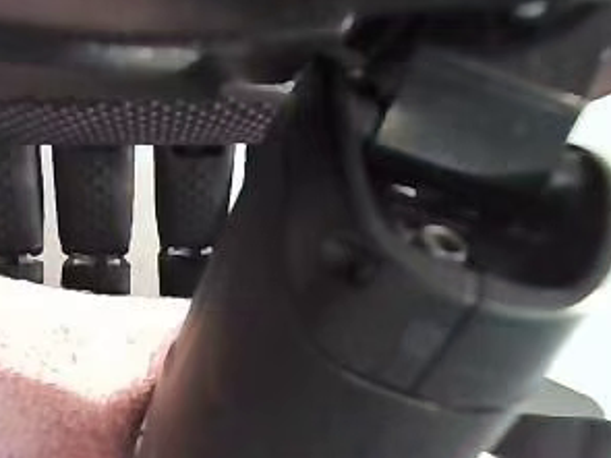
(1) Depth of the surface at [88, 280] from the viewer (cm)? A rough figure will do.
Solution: 12
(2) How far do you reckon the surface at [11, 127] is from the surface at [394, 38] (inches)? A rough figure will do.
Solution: 2
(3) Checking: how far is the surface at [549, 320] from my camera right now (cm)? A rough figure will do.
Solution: 5
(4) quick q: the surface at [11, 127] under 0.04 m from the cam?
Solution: No.
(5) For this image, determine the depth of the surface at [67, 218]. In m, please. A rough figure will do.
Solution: 0.12
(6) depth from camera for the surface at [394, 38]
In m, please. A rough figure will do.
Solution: 0.06
